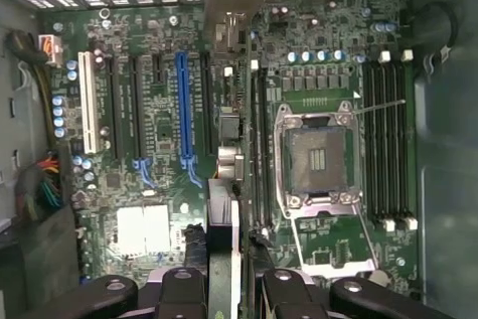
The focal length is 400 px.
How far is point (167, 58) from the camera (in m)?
0.35
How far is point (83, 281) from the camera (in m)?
0.35
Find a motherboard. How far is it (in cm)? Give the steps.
Location: (161, 111)
Endpoints: (71, 154), (413, 131)
Size in the image = √((413 - 71)² + (154 - 131)²) = 343 px
Actual size ≈ 30.5 cm
Distance = focal length × actual size / size in the image = 400 × 30.5 / 343 = 35.6 cm
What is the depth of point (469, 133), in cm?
28.5
